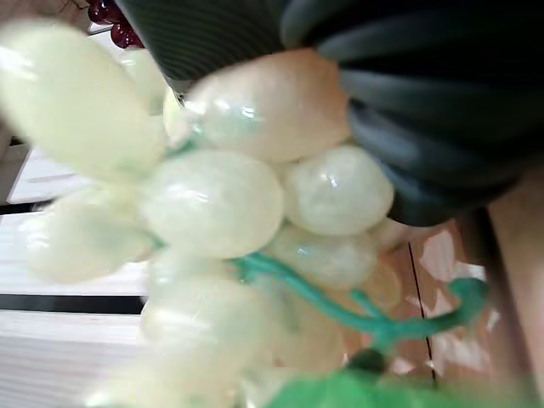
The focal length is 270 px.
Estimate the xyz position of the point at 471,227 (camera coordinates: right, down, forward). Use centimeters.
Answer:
(5.7, 0.2, 7.7)

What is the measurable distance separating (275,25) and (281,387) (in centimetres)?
7.7

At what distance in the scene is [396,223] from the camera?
0.07 meters

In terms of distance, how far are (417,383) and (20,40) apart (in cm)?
13.8

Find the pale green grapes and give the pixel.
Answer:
(212, 204)

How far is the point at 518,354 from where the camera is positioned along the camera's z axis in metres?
0.08

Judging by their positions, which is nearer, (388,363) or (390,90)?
(390,90)

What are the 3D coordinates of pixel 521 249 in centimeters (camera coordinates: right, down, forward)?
(6.2, 0.7, 6.6)

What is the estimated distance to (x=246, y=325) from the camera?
65 millimetres

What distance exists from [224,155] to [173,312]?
0.127 feet

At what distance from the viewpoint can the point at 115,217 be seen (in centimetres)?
6.5

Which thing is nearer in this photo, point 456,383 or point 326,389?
point 326,389

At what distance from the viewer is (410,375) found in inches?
3.30

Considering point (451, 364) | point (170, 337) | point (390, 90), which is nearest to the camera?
point (390, 90)

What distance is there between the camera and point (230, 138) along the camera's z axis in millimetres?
58

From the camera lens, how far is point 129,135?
0.06 m

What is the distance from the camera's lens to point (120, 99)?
6.4 cm
